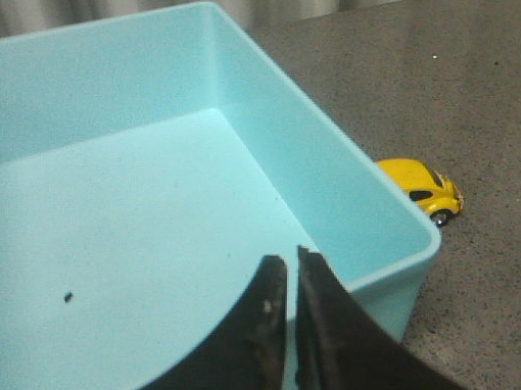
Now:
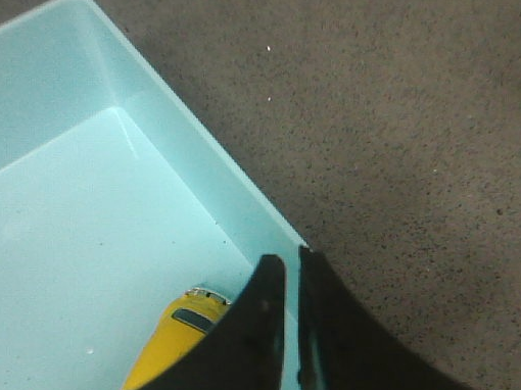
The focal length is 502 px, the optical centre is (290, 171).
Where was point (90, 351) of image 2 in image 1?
[144, 252]
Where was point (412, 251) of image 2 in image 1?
[452, 232]
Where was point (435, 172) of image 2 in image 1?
[484, 180]
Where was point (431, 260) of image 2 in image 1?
[471, 241]
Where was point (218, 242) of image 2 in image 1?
[271, 197]
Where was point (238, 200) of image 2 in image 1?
[291, 123]
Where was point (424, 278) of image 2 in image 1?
[462, 253]
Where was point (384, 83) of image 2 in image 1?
[444, 120]
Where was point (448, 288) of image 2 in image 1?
[487, 264]
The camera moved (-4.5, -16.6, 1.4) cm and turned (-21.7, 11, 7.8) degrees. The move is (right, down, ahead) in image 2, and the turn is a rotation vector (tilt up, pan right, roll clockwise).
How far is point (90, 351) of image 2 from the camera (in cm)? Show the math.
In image 1: (144, 252)
Lens distortion: small
Corrected for the turn = (144, 252) rotated by (21.7, -11, -7.8) degrees = (31, 86)
Disparity in y = 86 - 351 = -265 px
Pixels from centre = 86 - 171 = -85 px
Depth = (focal length · move down - pixels from centre · move ahead) / disparity = (502 · (-16.6) - (-85) · 1.4) / (-265) = (-8333.2 - (-119)) / (-265) = -8214.2 / (-265) = 31.0 cm
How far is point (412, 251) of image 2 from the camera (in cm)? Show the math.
In image 1: (452, 232)
Lens distortion: small
Corrected for the turn = (452, 232) rotated by (21.7, -11, -7.8) degrees = (347, 24)
Disparity in y = 24 - 251 = -227 px
Pixels from centre = 24 - 171 = -147 px
Depth = (focal length · move down - pixels from centre · move ahead) / disparity = (502 · (-16.6) - (-147) · 1.4) / (-227) = (-8333.2 - (-205.8)) / (-227) = -8127.4 / (-227) = 35.8 cm
